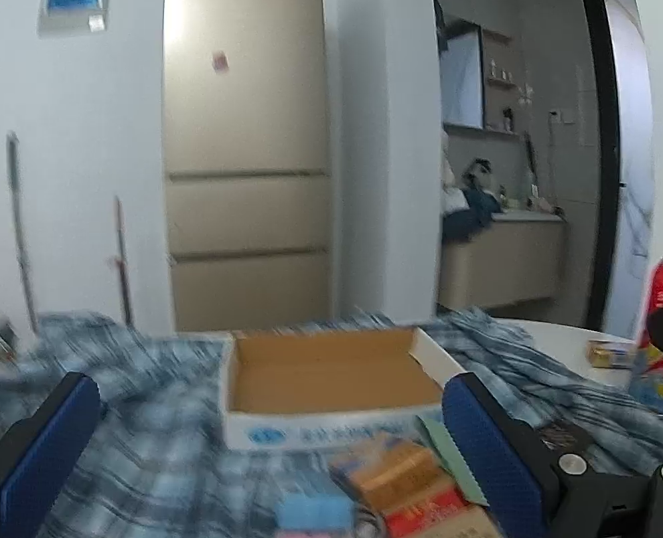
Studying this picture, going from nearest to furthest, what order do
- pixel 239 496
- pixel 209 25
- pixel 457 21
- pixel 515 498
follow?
pixel 515 498 < pixel 239 496 < pixel 209 25 < pixel 457 21

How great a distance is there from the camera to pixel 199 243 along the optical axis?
47.86 inches

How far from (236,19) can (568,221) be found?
192.5cm

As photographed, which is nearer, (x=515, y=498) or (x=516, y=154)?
(x=515, y=498)

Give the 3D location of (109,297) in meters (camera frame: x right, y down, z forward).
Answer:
(-0.959, 0.131, 1.603)

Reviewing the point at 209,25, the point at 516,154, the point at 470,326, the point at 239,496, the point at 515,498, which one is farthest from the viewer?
the point at 516,154

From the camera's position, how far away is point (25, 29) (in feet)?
3.910

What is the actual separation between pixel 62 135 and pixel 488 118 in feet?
7.023

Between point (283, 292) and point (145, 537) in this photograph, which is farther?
point (283, 292)

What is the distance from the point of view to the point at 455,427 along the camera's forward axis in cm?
10.3

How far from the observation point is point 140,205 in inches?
61.85

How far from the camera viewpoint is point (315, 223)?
4.357 ft

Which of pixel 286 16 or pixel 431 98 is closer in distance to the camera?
pixel 286 16

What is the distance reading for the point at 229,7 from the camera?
1.070 metres

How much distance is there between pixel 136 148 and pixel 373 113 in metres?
0.980

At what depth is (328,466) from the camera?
30.7 cm

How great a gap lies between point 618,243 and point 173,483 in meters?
2.203

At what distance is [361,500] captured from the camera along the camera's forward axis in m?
0.235

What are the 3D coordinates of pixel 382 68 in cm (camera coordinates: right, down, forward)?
(21.3, -74.9, 141.8)

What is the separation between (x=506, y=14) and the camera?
2.029 meters

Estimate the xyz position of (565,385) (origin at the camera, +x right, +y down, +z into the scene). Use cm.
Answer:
(25.2, 12.3, 37.4)

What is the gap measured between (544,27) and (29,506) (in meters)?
2.711

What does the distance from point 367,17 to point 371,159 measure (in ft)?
1.978
